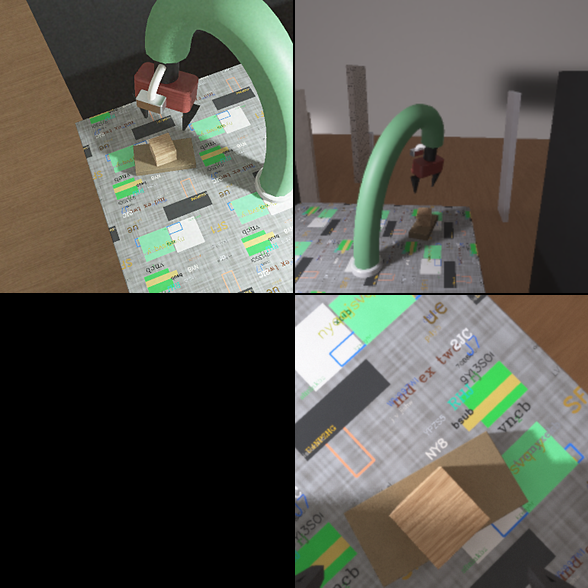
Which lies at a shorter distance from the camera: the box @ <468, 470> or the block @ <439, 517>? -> the block
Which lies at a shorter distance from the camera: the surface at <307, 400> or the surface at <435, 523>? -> the surface at <435, 523>
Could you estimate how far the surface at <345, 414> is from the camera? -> 0.284 m
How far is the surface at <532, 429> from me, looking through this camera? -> 0.291 m
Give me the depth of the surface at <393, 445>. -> 0.284 m
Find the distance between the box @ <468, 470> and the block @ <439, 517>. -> 0.064 m
